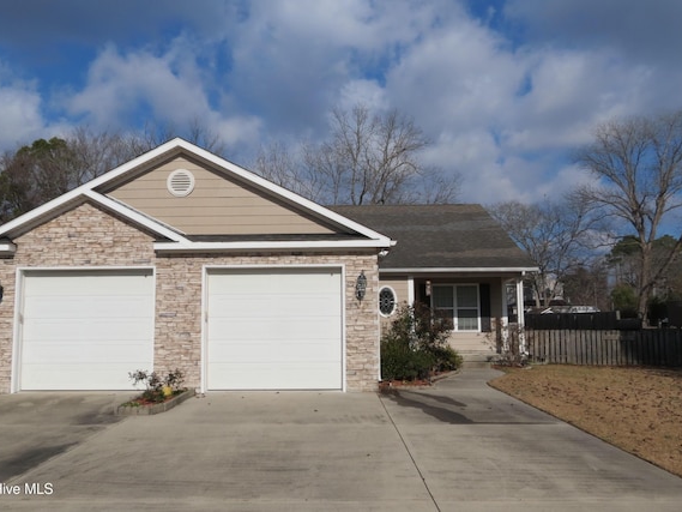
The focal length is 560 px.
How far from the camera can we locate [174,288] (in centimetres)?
1109

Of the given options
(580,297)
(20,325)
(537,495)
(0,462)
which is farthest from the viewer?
(580,297)

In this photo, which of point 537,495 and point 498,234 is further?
point 498,234

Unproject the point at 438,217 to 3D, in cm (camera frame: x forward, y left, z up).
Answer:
(2055, -354, 140)

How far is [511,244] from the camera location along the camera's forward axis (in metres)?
17.8

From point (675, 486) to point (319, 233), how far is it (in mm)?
8045

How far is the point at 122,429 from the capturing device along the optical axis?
7940 mm

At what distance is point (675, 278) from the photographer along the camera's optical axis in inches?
1407

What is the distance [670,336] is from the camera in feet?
56.0

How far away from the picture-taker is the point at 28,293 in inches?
437

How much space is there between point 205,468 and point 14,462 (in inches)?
89.5

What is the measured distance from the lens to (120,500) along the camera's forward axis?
5.17 meters

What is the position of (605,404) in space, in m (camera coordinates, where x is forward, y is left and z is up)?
(10.26, -4.80, -2.69)

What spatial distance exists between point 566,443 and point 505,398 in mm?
3373

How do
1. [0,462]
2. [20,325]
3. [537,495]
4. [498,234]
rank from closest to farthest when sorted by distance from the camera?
[537,495]
[0,462]
[20,325]
[498,234]

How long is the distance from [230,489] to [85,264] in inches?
282

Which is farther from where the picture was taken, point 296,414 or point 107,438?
point 296,414

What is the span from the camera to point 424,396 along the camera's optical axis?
424 inches

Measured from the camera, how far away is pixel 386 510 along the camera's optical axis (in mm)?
4967

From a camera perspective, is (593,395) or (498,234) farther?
(498,234)

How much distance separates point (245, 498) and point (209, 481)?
2.12 feet

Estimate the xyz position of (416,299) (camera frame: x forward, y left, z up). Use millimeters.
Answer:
(17260, -2316, -1324)

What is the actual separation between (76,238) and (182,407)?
4167mm
